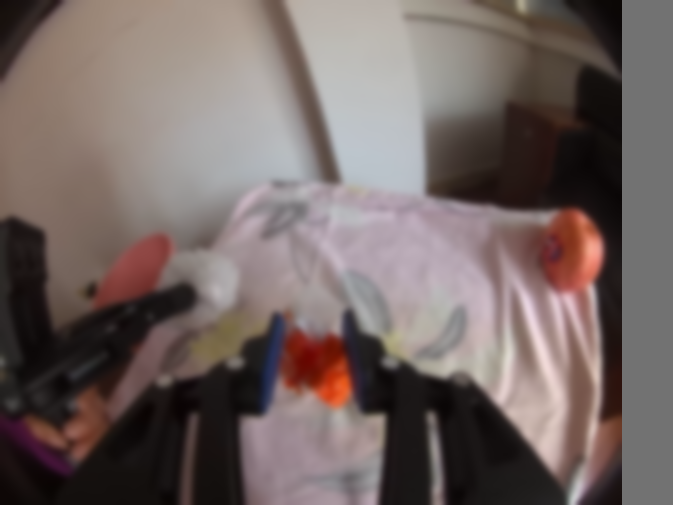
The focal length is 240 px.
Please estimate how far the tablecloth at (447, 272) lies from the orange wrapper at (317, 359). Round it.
approx. 0.16 m
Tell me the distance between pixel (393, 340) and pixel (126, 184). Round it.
approx. 0.84 m
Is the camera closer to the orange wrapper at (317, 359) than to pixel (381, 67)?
yes
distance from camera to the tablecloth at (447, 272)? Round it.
approx. 0.21 m
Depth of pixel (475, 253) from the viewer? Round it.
approx. 0.21 m
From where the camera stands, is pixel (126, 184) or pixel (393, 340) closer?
pixel (393, 340)
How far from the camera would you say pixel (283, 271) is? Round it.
approx. 0.27 m
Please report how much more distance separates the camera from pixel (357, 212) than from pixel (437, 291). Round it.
approx. 0.09 m
